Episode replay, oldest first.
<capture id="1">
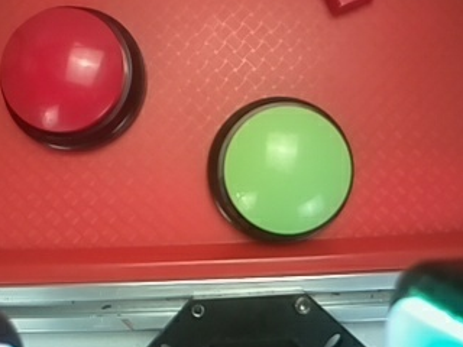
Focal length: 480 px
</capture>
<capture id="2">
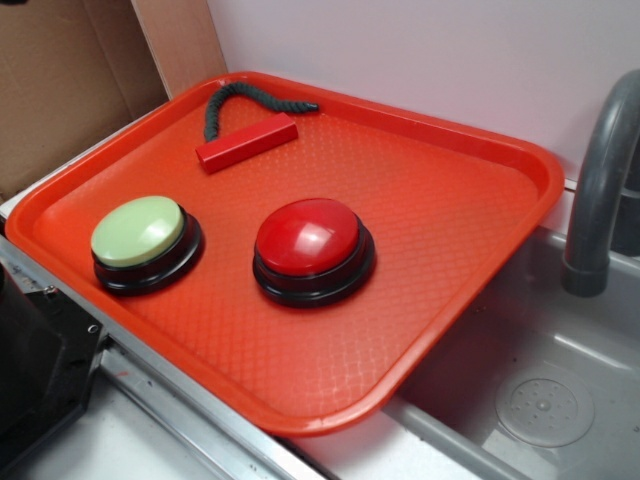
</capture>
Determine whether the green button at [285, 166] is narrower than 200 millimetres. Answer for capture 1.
yes
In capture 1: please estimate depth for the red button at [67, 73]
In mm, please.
263
